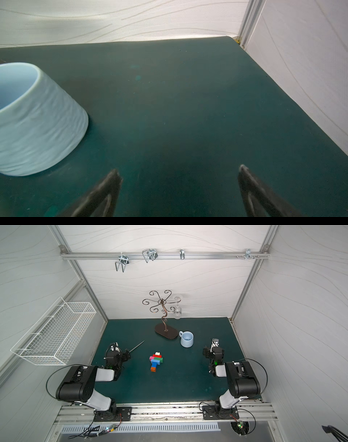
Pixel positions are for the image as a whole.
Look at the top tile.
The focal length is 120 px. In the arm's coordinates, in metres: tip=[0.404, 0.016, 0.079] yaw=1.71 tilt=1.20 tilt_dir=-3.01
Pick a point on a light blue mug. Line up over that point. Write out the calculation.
Light blue mug: at (37, 120)
Going straight down, the gripper lands at: (174, 193)
Offset right in the picture ≈ -0.146 m
Offset up in the picture ≈ 0.048 m
Picture right, in the arm's axes = (cos(yaw), sin(yaw)) = (cos(1.71), sin(1.71)) = (-0.139, 0.990)
Picture up, in the arm's axes = (-sin(yaw), cos(yaw)) = (-0.990, -0.139)
Move = offset right × picture right + offset up × picture up = -0.146 × (-0.139, 0.990) + 0.048 × (-0.990, -0.139) = (-0.027, -0.151) m
New position = tip + move = (0.404, 0.016) + (-0.027, -0.151) = (0.377, -0.135) m
Length of the move = √((-0.027)² + (-0.151)²) = 0.153 m
Already lined up (within 0.02 m)? 0.153 ≥ 0.02, so no
